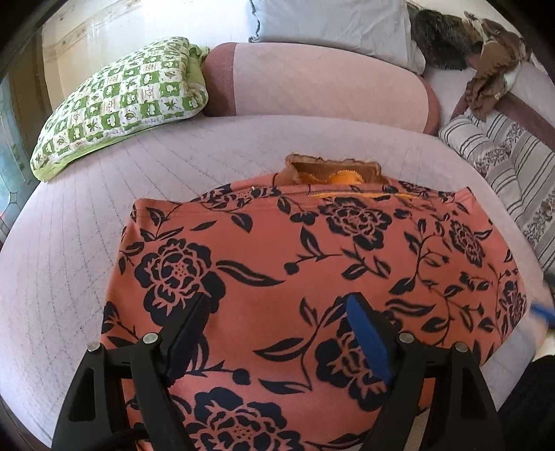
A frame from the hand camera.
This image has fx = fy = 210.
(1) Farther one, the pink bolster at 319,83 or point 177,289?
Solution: The pink bolster at 319,83.
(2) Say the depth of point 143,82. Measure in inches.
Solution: 11.7 inches.
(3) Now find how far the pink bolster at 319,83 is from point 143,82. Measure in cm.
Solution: 43.6 centimetres.
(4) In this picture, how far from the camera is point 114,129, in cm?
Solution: 32.1 centimetres.
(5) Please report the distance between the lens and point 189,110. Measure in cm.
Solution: 38.0 centimetres.
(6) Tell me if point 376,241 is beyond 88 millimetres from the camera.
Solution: Yep.
